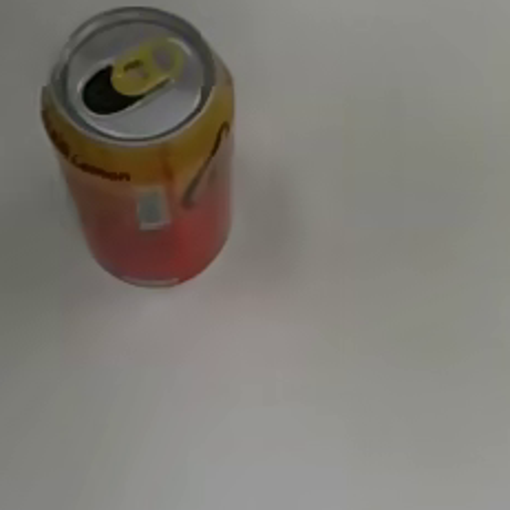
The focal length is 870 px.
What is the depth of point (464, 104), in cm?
43.7
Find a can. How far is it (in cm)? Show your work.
Pixel: (142, 144)
Endpoints: (54, 146), (232, 146)
Apparent size = 232 - 54 = 178 px
Physical size ≈ 6.1 cm
Depth = focal length × physical size / apparent size = 870 × 6.1 / 178 = 29.8 cm
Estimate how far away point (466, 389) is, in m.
0.38
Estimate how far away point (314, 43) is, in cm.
44.4
